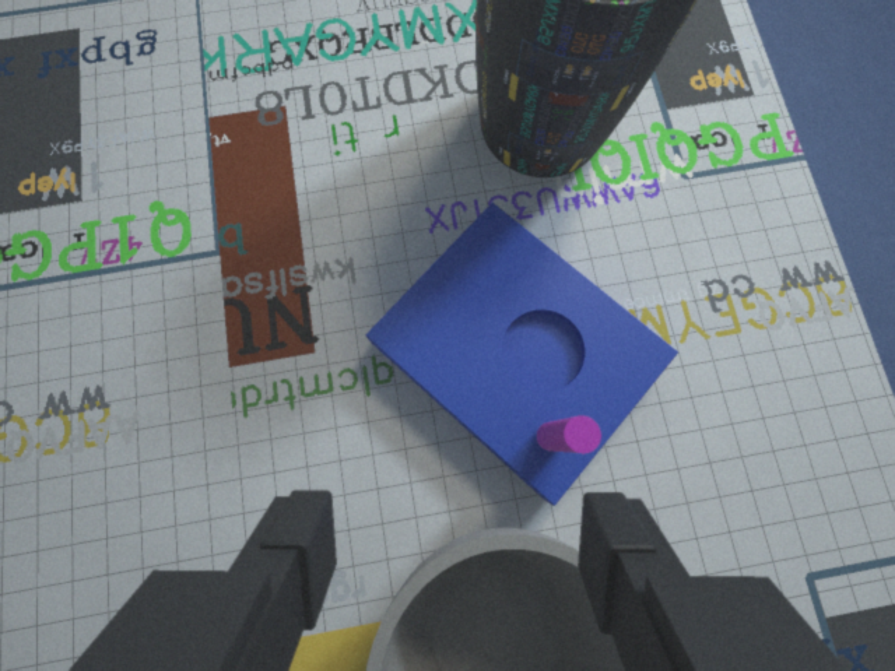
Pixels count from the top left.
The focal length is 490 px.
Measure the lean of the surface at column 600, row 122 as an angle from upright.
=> 4°
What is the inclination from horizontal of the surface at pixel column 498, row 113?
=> 85°
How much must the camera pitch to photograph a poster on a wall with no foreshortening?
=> 78°
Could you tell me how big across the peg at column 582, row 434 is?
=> 12 mm
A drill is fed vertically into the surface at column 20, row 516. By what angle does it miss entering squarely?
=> 0°
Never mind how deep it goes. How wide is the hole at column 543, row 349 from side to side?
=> 38 mm
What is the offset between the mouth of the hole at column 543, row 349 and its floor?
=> 6 mm
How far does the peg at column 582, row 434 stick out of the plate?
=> 52 mm
